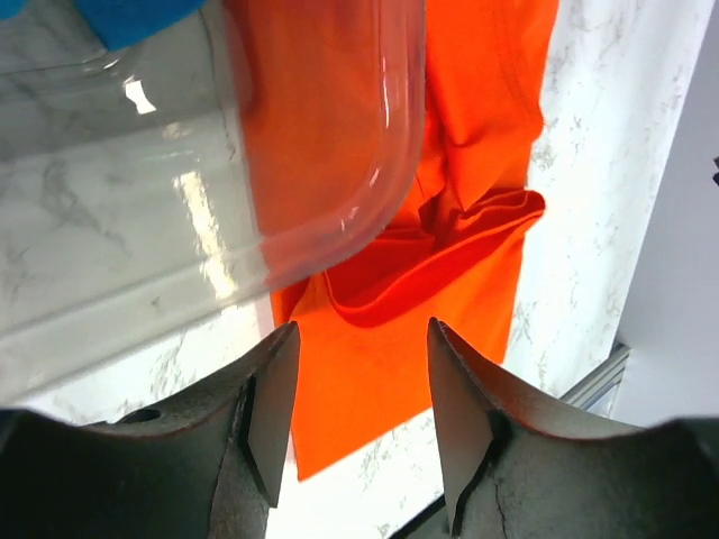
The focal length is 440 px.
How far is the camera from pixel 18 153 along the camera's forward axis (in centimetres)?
15.9

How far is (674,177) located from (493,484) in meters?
0.613

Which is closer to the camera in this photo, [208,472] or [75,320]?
[208,472]

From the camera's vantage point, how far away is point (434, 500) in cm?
50.3

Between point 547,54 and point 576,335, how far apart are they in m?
0.372

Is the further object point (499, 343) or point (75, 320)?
point (499, 343)

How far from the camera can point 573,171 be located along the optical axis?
0.395 meters

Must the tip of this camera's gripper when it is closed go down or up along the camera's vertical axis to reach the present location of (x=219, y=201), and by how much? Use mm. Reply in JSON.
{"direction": "up", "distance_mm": 52}

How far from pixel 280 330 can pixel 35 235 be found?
0.119m

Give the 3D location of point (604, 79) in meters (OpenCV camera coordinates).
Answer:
(0.202, -0.162, 0.367)

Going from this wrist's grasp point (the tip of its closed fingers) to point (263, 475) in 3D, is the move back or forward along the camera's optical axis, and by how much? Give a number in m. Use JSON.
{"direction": "back", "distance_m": 0.055}

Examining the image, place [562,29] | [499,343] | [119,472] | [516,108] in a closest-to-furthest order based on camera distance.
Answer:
[119,472]
[516,108]
[562,29]
[499,343]

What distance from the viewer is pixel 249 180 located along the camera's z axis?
216mm

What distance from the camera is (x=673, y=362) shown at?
0.675 metres

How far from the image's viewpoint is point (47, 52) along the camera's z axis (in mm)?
153

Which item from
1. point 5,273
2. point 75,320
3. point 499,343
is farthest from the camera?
point 499,343

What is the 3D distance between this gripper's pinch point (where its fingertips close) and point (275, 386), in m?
0.048

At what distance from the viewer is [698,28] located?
0.431m

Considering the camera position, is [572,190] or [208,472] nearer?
[208,472]

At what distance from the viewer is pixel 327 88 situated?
210mm

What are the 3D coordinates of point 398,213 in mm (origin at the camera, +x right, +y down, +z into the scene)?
(20, -35, 273)

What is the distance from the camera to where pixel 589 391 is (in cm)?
68.3

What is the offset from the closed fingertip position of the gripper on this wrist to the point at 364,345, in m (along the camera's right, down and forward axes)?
(0.001, 0.030, 0.141)

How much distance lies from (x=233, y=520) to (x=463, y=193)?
0.765 feet

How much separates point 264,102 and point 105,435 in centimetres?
18.4

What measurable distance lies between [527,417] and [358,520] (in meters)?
0.414

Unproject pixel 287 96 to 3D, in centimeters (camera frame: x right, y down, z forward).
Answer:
(-3.6, -8.1, 20.3)
